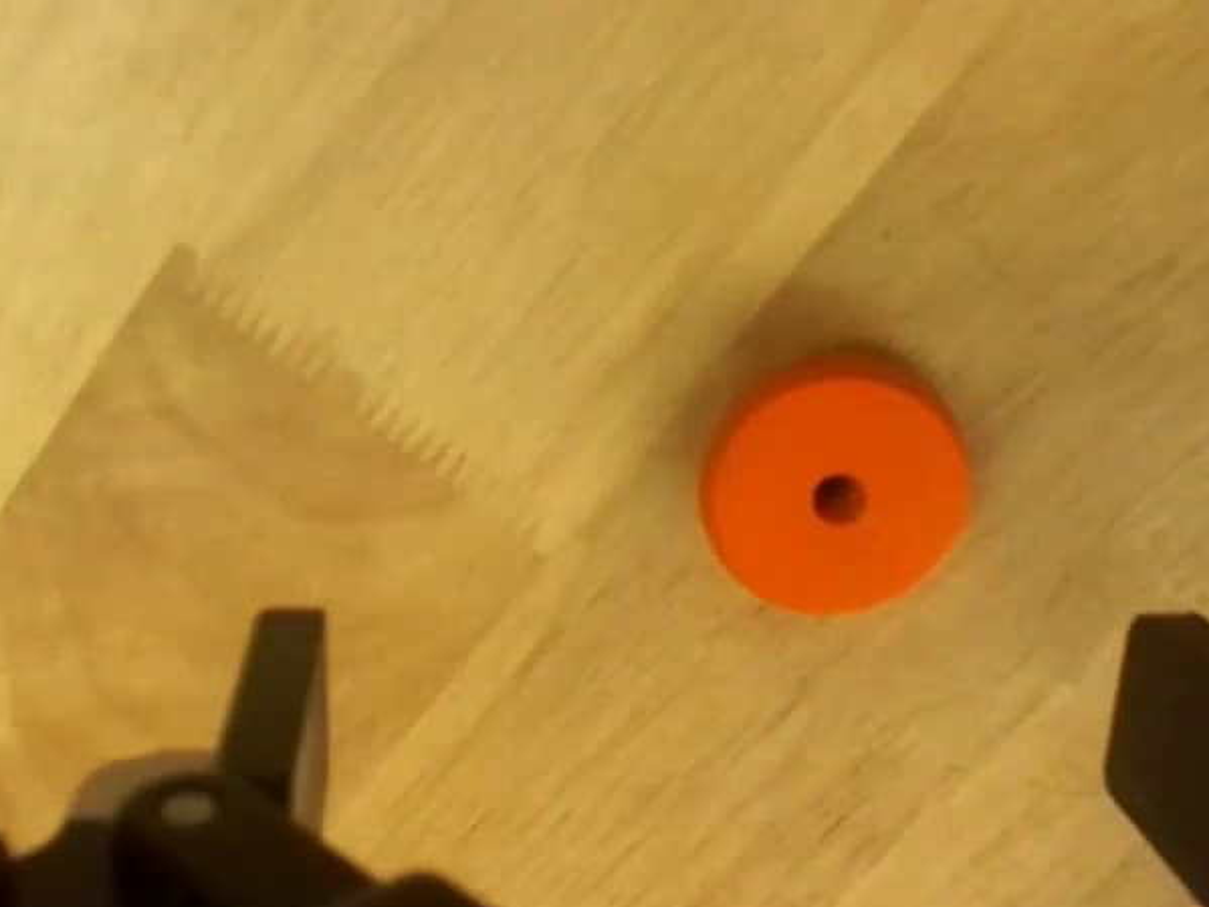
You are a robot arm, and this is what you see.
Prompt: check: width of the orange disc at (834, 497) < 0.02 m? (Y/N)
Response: N

